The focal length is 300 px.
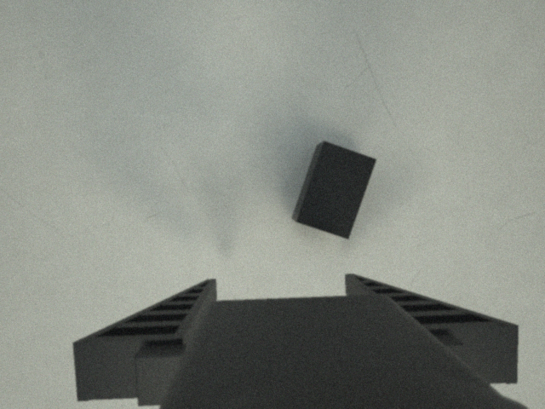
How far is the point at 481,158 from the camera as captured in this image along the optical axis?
0.651 feet

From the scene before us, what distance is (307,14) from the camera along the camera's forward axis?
0.185 metres

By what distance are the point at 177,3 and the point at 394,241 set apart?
197 millimetres

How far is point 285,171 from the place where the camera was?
19.0 cm

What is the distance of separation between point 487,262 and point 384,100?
0.125 metres

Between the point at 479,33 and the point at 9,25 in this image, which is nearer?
the point at 9,25

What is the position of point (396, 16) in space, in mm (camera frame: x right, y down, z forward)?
(75, -115, 189)

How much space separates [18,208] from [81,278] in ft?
0.185

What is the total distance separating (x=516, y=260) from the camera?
0.671 ft

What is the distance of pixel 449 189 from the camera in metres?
0.198

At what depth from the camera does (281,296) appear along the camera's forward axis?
0.638ft

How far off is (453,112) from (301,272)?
139 millimetres

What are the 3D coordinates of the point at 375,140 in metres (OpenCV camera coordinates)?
(0.064, -0.040, 0.192)

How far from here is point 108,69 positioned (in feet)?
0.583

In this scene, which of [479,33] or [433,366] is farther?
[479,33]

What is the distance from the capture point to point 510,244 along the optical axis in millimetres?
203
